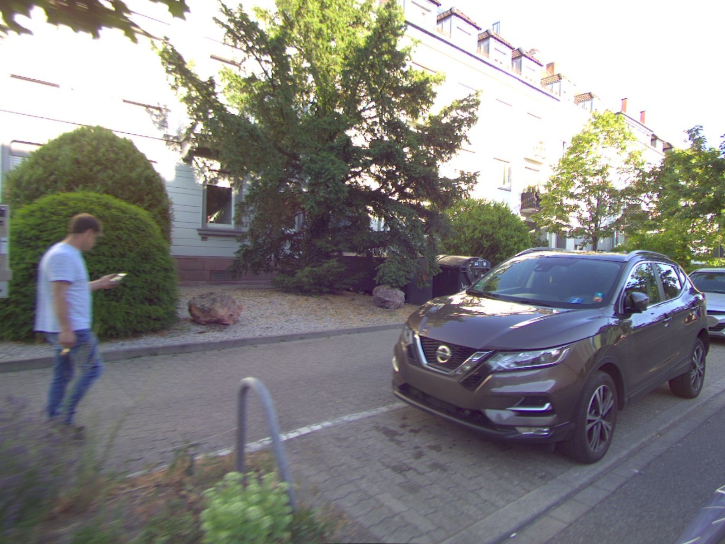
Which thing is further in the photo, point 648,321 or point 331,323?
point 331,323

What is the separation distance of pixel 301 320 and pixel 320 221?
3.46 metres

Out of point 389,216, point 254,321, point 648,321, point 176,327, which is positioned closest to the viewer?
point 648,321

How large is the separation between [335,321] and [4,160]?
29.4 ft

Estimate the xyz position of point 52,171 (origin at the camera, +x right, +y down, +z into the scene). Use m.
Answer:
(-5.88, -1.84, 8.62)

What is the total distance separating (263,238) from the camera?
11.6 meters

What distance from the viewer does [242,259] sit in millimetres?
11598

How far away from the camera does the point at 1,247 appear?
16.7 feet

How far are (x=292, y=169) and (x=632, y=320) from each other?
8.60m

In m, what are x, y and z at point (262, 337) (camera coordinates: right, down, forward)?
(-1.58, 1.00, 7.14)

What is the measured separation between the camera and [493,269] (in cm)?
502

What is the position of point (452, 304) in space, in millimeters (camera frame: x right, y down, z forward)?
(828, 288, 4139)

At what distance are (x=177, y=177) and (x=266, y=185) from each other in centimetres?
466

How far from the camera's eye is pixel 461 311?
151 inches

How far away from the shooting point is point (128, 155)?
30.8 ft

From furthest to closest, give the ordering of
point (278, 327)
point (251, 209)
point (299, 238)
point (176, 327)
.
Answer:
point (299, 238) > point (251, 209) > point (278, 327) > point (176, 327)

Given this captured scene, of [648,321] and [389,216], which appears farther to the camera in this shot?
[389,216]

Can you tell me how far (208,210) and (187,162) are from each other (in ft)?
11.7

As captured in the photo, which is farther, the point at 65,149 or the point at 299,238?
the point at 299,238

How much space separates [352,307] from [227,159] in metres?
4.03

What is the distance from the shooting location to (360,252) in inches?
503

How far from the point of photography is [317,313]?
361 inches

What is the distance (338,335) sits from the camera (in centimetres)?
786
